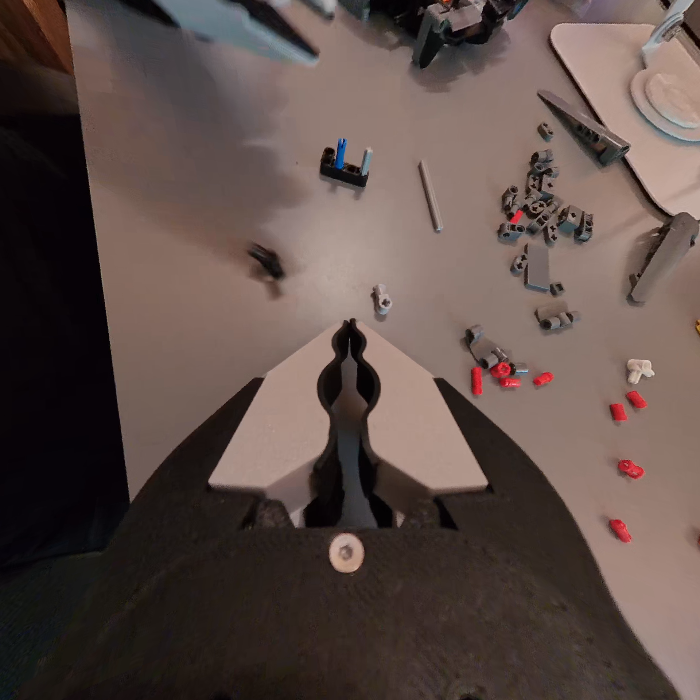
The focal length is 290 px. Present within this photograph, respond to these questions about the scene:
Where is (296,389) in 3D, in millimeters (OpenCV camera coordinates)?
(-16, 12, 90)

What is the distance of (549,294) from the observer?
194mm

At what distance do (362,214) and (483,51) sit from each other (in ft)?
0.709

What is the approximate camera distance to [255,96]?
20.0cm

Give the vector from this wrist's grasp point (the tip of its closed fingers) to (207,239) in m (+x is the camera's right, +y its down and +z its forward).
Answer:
(-0.081, -0.047, 0.013)

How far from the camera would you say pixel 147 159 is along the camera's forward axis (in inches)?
6.82

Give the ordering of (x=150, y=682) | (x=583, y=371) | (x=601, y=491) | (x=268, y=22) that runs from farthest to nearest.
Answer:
1. (x=583, y=371)
2. (x=601, y=491)
3. (x=268, y=22)
4. (x=150, y=682)

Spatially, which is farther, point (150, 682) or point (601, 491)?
point (601, 491)

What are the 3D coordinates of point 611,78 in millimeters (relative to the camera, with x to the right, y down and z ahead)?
(240, -250, 270)

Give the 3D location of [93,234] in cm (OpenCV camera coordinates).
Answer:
(-20.5, -9.3, 23.5)

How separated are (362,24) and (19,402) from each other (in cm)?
36.2

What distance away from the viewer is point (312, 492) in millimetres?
72

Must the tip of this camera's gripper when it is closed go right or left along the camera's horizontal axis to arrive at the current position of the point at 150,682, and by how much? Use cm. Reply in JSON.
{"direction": "left", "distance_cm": 2.6}

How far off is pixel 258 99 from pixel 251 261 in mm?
125

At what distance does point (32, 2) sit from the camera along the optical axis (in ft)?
1.345

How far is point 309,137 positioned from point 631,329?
0.824ft

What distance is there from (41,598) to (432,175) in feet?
1.341

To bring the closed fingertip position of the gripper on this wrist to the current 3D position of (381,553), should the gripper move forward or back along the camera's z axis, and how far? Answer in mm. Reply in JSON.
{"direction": "back", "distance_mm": 103}

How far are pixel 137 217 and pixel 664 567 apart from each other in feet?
1.109

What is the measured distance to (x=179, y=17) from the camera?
0.397ft

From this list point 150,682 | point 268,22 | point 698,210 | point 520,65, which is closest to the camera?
point 150,682

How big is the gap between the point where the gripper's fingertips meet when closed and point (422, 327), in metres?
0.046

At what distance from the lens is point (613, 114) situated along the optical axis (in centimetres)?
25.5

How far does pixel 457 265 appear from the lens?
189 millimetres

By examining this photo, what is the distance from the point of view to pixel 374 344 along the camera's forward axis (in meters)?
0.112

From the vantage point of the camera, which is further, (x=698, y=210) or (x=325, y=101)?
(x=698, y=210)

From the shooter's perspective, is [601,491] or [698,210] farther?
[698,210]
